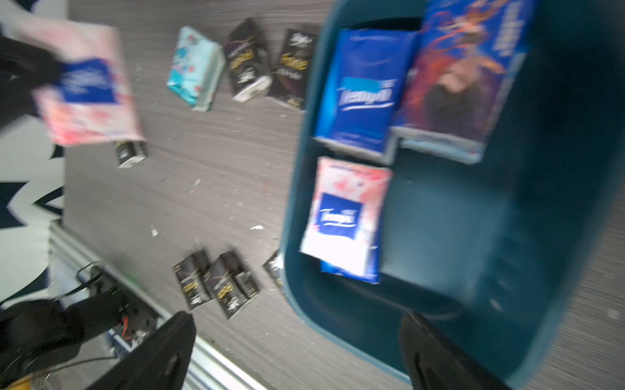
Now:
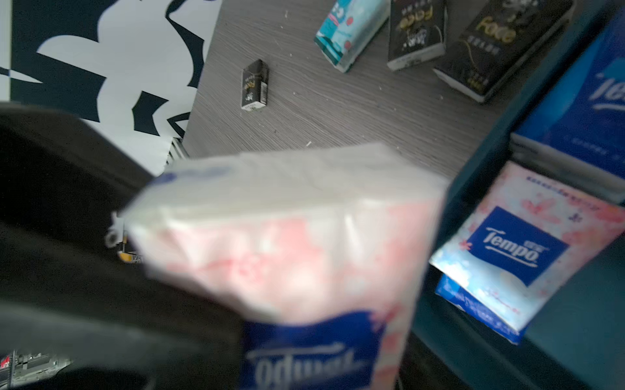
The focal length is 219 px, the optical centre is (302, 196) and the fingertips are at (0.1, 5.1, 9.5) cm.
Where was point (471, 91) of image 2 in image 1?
[296, 108]
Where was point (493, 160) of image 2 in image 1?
[314, 158]
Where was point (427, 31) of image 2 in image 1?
[254, 68]
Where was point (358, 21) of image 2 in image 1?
[199, 68]
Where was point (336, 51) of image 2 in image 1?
[189, 95]
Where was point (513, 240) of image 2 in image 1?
[337, 212]
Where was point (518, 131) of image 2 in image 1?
[315, 134]
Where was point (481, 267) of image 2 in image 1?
[329, 240]
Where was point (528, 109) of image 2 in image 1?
[315, 117]
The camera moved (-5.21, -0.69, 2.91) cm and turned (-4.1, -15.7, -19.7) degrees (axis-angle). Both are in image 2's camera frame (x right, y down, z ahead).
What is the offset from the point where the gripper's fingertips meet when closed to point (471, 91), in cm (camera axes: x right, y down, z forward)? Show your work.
In image 1: (296, 108)
Lens distortion: small
Corrected for the turn = (296, 108) rotated by (4.1, 15.7, 19.7) degrees = (393, 99)
Parallax in x = 393 − 471 = -78 px
Pixels from centre = 393 − 302 = 91 px
Depth = (focal length × move right − pixels from centre × move ahead) / parallax = (219 × (-5.21) − 91 × 2.91) / (-78) = (-1140.99 − 264.81) / (-78) = -1405.8 / (-78) = 18.0 cm
Right of the camera ≈ 14.0 cm
Down from the camera ≈ -8.0 cm
Offset = (right, down, depth) − fingertips = (14.0, -8.0, 18.0) − (0.1, 5.1, 9.5) = (13.9, -13.1, 8.5) cm
Between the fingers? no
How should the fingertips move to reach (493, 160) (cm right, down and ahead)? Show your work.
In image 1: (314, 158)
Lens distortion: small
Corrected for the turn = (314, 158) rotated by (4.1, 15.7, 19.7) degrees = (392, 157)
Parallax in x = 392 − 493 = -101 px
Pixels from centre = 392 − 302 = 90 px
Depth = (focal length × move right − pixels from centre × move ahead) / parallax = (219 × (-5.21) − 90 × 2.91) / (-101) = (-1140.99 − 261.9) / (-101) = -1402.89 / (-101) = 13.9 cm
Right of the camera ≈ 12.2 cm
Down from the camera ≈ -2.1 cm
Offset = (right, down, depth) − fingertips = (12.2, -2.1, 13.9) − (0.1, 5.1, 9.5) = (12.1, -7.2, 4.4) cm
Between the fingers? no
